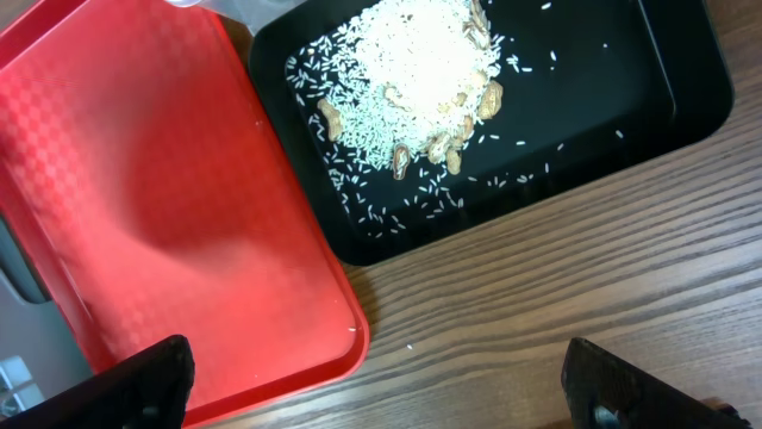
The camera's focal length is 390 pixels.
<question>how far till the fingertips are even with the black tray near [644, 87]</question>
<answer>205 mm</answer>
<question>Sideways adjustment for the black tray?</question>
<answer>right: 182 mm</answer>
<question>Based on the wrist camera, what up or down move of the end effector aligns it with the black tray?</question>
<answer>up: 41 mm</answer>
